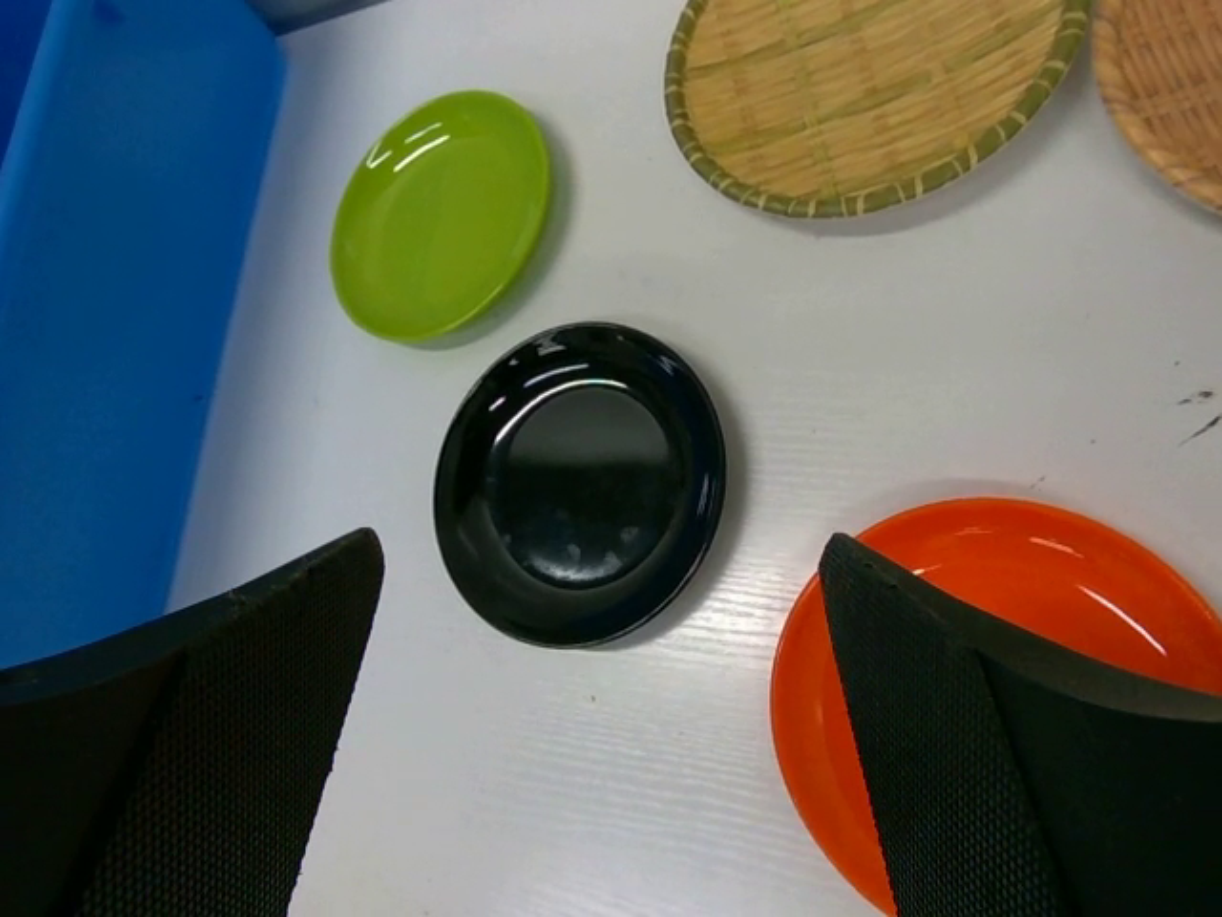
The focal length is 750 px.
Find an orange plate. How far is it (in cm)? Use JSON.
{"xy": [1045, 568], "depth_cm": 26.3}
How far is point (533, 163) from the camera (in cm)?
39.8
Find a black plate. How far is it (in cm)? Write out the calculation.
Position in the image: (579, 491)
Opposite edges: (579, 325), (579, 644)
Span in the image = 644 - 325 = 319 px
Physical span ~ 14.5 cm
Depth = focal length * physical span / span in the image = 750 * 14.5 / 319 = 34.1 cm
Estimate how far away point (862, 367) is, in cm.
31.2
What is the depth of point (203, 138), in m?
0.464
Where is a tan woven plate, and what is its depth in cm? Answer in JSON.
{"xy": [1156, 46], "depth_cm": 27.6}
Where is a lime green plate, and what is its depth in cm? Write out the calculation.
Position in the image: (443, 209)
Opposite edges: (365, 329), (516, 103)
Span in the image = sqrt((516 - 365)**2 + (329 - 103)**2) = 272 px
Physical span ~ 14.9 cm
Depth = focal length * physical span / span in the image = 750 * 14.9 / 272 = 41.1 cm
